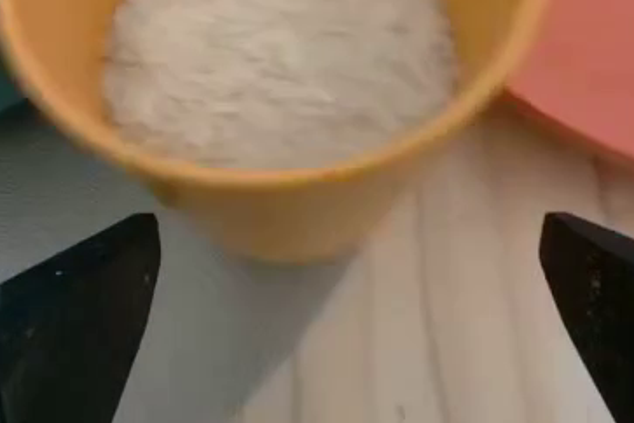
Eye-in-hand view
Is the cup at column 271, row 27 positioned less than 0.068 meters from the arm's fingertips? Write 1 for yes and 0 for no.
1
